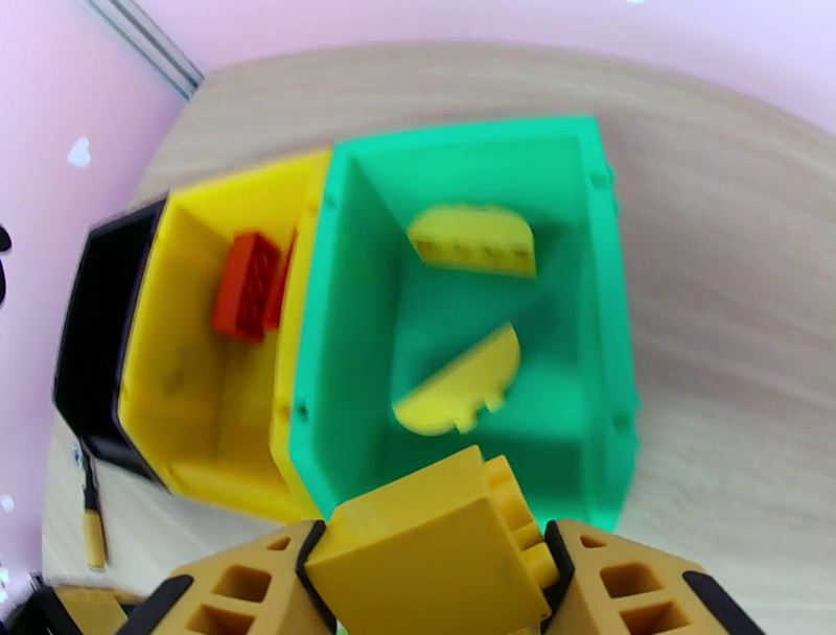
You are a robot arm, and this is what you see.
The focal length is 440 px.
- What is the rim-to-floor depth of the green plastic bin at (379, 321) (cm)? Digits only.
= 7.6
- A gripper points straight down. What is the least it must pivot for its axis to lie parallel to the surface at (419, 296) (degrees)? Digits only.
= 88
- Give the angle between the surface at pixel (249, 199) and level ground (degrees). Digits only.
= 85
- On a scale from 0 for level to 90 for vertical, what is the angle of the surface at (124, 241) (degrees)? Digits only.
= 87
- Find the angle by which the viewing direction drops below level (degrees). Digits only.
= 64
